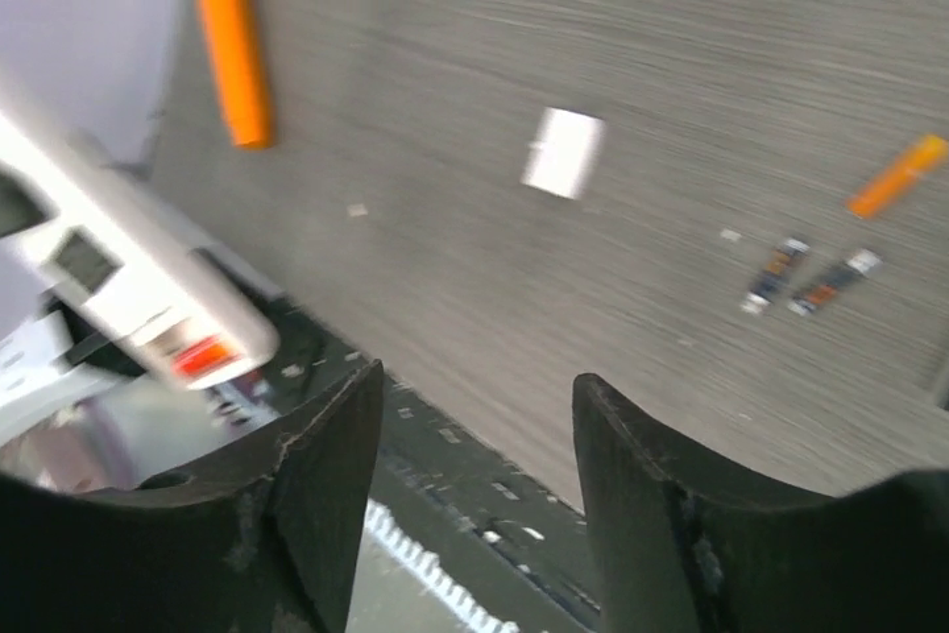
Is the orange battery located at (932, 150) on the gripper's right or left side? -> right
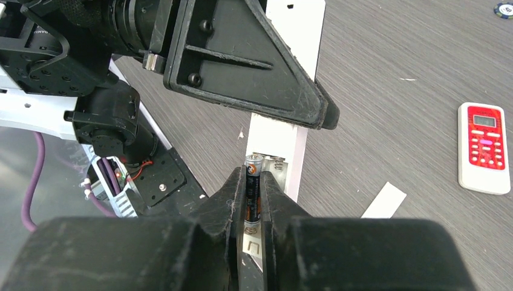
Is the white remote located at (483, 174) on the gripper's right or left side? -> right
